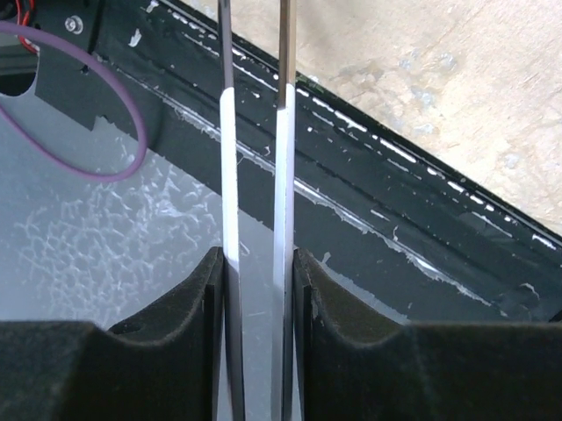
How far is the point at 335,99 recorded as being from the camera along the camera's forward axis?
0.883 feet

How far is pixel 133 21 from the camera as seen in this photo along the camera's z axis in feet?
0.938

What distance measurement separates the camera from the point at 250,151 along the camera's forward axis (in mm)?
297

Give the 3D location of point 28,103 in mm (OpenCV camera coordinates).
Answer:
(-237, -101, 343)

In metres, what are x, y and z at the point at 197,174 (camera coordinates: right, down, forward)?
(-0.071, -0.030, 0.319)

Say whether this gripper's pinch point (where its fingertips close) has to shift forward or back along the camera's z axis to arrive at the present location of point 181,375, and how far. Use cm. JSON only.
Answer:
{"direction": "back", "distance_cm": 9.2}

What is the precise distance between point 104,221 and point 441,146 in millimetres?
312

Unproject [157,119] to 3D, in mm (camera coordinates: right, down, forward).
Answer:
(-102, -75, 309)

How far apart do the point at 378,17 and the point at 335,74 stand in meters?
0.043

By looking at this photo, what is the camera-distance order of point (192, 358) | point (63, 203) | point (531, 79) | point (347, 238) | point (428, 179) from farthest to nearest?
point (63, 203), point (347, 238), point (428, 179), point (531, 79), point (192, 358)

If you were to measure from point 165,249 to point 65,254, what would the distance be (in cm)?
13.9

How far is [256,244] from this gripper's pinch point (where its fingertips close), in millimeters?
182

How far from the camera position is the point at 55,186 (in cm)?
37.5

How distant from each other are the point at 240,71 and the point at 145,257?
0.208m

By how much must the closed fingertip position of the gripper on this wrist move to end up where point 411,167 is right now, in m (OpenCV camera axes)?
(0.099, -0.048, 0.121)

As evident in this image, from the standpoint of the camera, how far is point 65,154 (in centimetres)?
35.4

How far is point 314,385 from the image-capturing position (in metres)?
0.077

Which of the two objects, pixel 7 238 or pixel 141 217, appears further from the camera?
pixel 7 238

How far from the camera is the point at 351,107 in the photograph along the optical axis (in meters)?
0.269

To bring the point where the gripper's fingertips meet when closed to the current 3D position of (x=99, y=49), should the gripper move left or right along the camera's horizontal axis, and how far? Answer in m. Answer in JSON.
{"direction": "left", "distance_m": 0.140}

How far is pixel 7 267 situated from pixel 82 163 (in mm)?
219

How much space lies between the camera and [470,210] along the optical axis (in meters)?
0.270

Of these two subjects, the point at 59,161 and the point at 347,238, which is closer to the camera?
the point at 347,238

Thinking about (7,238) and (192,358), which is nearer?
(192,358)

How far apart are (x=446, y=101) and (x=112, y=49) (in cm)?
25.5

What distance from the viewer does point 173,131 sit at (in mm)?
309

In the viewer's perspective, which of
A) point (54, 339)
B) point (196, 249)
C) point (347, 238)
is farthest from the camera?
point (196, 249)
